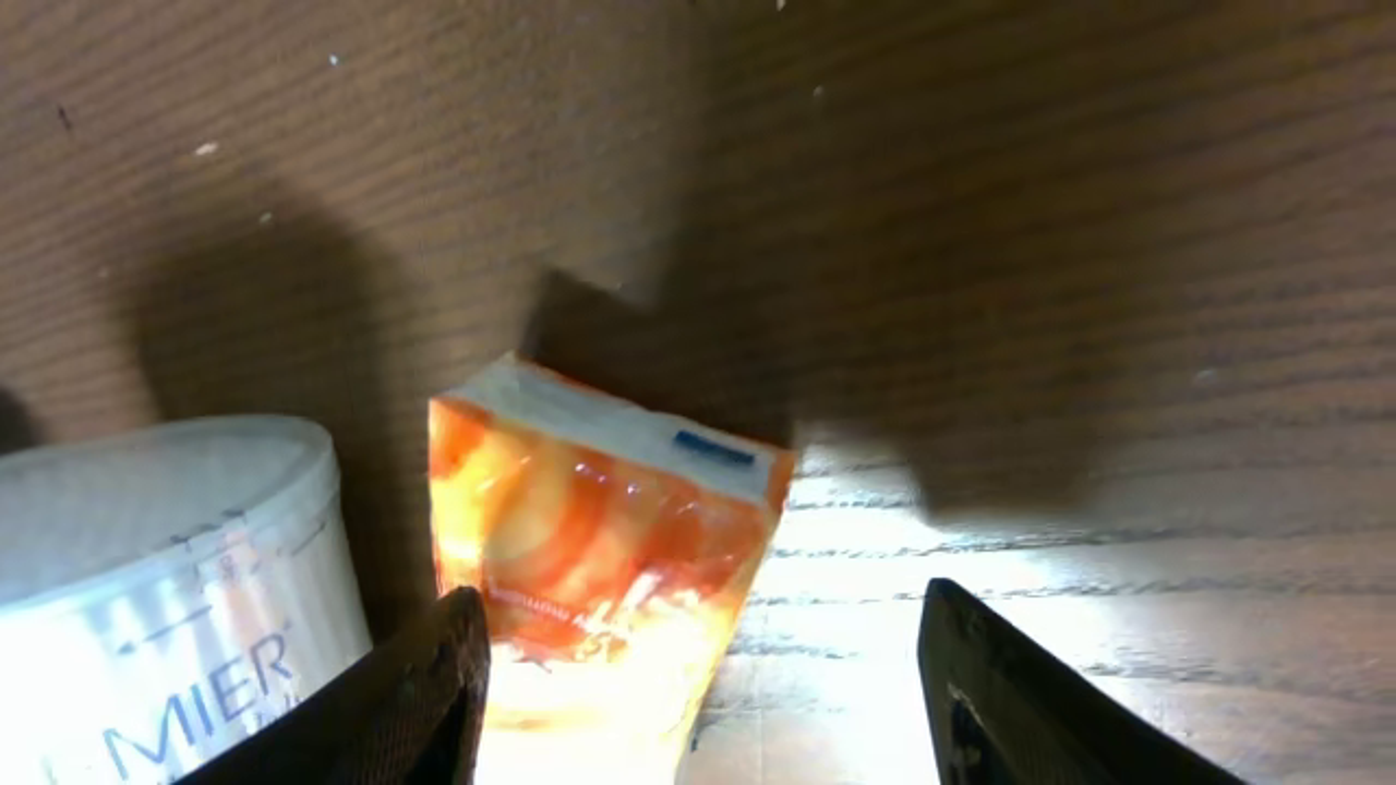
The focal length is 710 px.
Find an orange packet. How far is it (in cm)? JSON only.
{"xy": [600, 535], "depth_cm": 9.4}
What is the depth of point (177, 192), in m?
0.140
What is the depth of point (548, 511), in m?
0.095
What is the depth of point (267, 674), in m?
0.105
